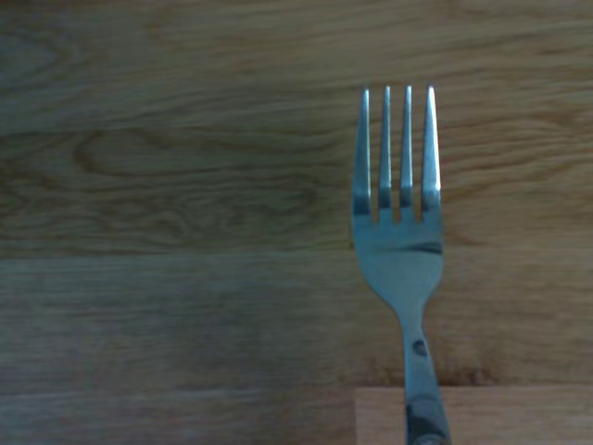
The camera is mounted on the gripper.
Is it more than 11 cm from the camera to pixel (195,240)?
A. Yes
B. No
A.

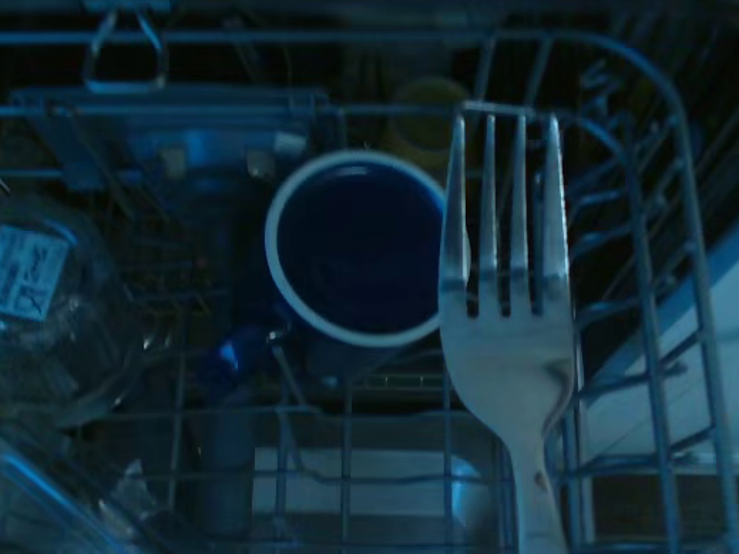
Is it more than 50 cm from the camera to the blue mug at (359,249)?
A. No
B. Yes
A.

